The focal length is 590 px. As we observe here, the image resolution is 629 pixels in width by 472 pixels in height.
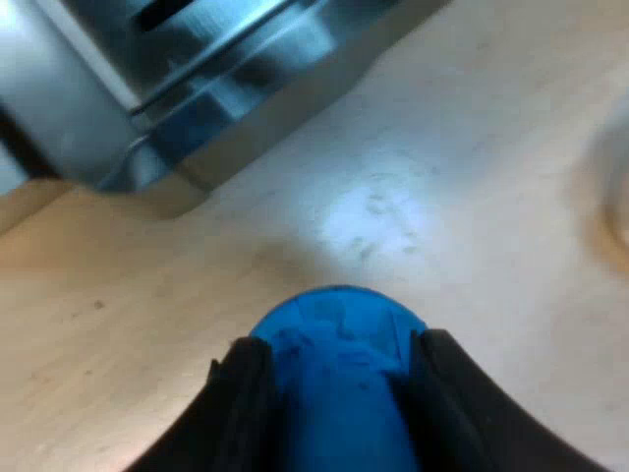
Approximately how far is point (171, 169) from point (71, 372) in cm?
9.4

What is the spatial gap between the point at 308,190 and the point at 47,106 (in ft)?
0.290

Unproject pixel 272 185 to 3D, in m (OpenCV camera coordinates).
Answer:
(-0.017, -0.022, 0.203)

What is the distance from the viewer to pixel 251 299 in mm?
207

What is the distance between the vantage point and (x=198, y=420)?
0.086 meters

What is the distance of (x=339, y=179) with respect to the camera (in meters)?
0.206

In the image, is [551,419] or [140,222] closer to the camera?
[140,222]

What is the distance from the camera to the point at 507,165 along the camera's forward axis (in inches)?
8.42

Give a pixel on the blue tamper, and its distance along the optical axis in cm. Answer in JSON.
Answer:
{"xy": [339, 379], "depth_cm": 10.9}

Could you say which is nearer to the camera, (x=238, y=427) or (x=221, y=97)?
(x=238, y=427)

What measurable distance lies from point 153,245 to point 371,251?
75mm

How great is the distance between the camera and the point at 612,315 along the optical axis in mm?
226

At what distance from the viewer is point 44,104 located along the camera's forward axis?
0.464ft

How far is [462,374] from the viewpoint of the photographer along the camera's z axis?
9.7 cm

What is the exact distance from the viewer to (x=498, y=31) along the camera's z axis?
0.208m

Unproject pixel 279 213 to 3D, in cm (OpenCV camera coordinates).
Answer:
(-1.5, -1.3, 20.5)

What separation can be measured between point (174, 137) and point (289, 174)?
0.064m

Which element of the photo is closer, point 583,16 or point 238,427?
point 238,427
